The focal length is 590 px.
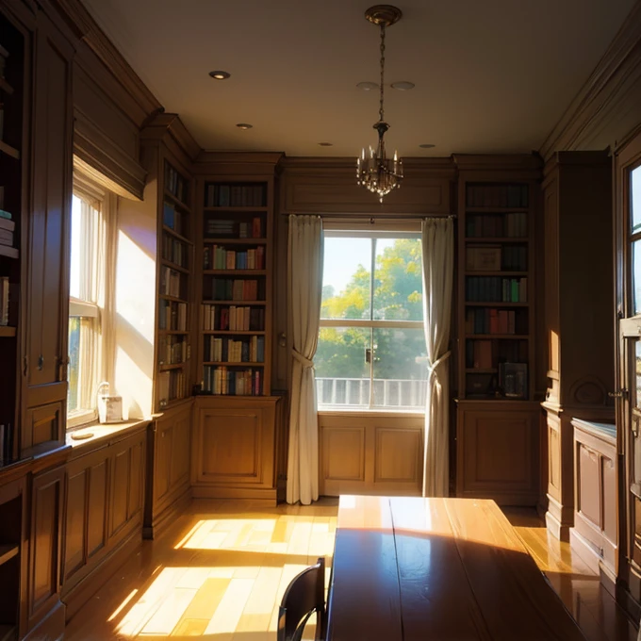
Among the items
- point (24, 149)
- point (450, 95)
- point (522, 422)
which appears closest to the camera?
point (24, 149)

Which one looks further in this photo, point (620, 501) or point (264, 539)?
point (264, 539)

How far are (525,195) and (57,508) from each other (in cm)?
470

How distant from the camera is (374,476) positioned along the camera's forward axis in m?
5.64

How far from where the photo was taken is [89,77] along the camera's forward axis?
357 cm

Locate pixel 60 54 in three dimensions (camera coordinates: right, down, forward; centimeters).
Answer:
(-129, -133, 294)

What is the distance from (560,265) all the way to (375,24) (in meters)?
2.47

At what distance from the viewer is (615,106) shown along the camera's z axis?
13.0 ft

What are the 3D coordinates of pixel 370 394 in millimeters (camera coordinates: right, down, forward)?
(497, 729, 5824)

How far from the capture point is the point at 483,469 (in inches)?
214

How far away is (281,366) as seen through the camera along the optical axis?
5824 millimetres

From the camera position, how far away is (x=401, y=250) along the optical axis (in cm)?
588

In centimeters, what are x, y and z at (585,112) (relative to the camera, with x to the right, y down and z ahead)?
(190, -149, 424)

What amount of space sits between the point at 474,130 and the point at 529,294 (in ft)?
5.25

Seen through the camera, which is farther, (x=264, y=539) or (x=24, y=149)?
(x=264, y=539)

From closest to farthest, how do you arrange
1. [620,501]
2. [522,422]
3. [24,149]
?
[24,149] → [620,501] → [522,422]

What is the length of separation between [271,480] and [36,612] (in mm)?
2962

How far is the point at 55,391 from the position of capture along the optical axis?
2902 millimetres

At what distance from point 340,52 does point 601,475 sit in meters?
3.16

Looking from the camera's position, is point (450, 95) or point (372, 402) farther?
point (372, 402)

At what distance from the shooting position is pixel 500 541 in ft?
7.16

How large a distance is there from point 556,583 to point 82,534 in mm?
2880

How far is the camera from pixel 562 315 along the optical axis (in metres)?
4.70
